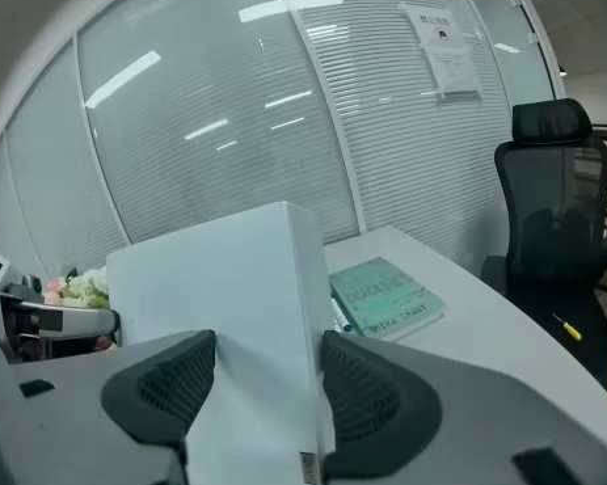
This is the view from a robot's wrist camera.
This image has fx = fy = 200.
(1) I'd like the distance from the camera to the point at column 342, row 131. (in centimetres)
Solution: The point at column 342, row 131 lies at roughly 74.0 centimetres from the camera.
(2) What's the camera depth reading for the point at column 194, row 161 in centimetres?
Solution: The depth of the point at column 194, row 161 is 72.6 centimetres.
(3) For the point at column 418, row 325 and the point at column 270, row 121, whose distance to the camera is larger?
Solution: Of the point at column 418, row 325 and the point at column 270, row 121, the one farther from the camera is the point at column 270, row 121.
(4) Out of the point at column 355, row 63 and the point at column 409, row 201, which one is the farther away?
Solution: Given the point at column 355, row 63 and the point at column 409, row 201, the farther one from the lens is the point at column 409, row 201.
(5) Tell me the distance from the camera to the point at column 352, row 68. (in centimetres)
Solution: The depth of the point at column 352, row 68 is 67.3 centimetres.
